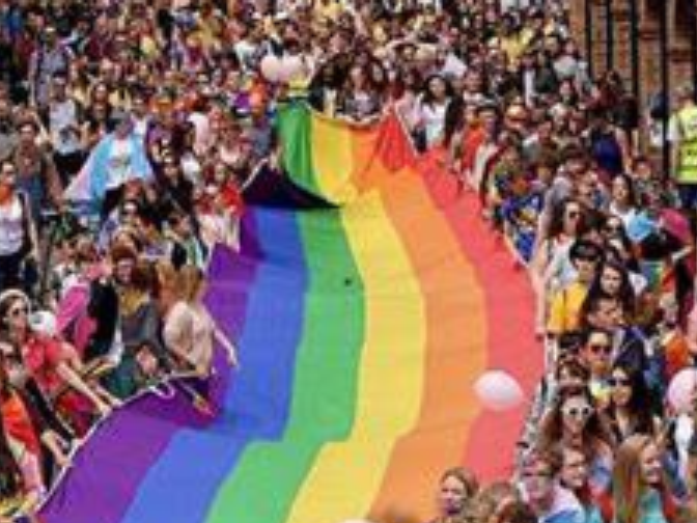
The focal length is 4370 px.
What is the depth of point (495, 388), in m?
21.67
